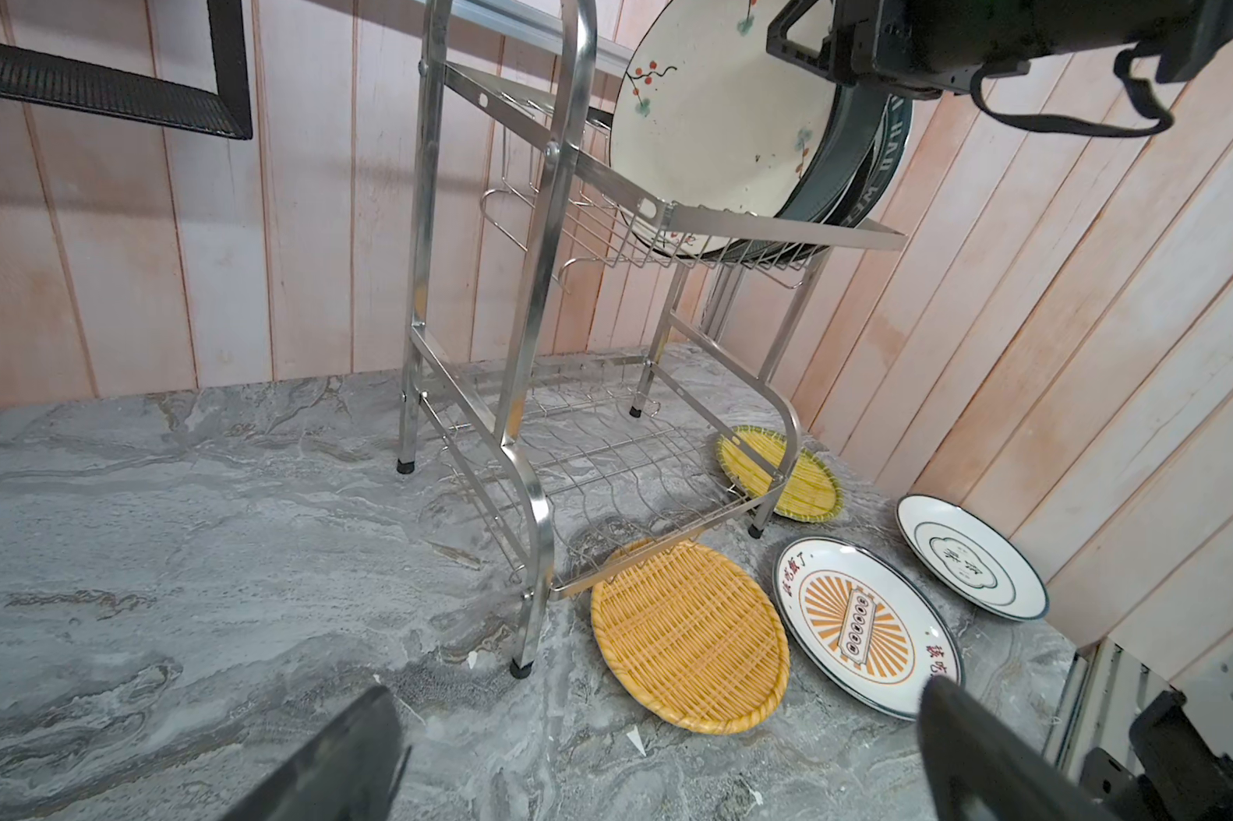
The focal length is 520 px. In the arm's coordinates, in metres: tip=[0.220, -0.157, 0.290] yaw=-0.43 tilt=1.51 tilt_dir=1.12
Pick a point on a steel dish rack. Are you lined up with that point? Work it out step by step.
Steel dish rack: pixel (524, 333)
Where the gripper would land if lowered vertically: below the image
Gap right in the image ≈ -0.064 m
Gap up in the image ≈ 0.236 m
Image right, in the arm's axes = (cos(yaw), sin(yaw)) = (cos(-0.43), sin(-0.43)) = (0.909, -0.417)
Image up, in the arm's axes = (-sin(yaw), cos(yaw)) = (0.417, 0.909)
Move = gap right · image right + gap up · image up = -0.064 · (0.909, -0.417) + 0.236 · (0.417, 0.909) = (0.040, 0.241) m
Goal = tip + move = (0.220, -0.157) + (0.040, 0.241) = (0.260, 0.084) m
Length of the move = √(0.040² + 0.241²) = 0.244 m
Lined up (within 0.02 m)? 0.244 ≥ 0.02, so no
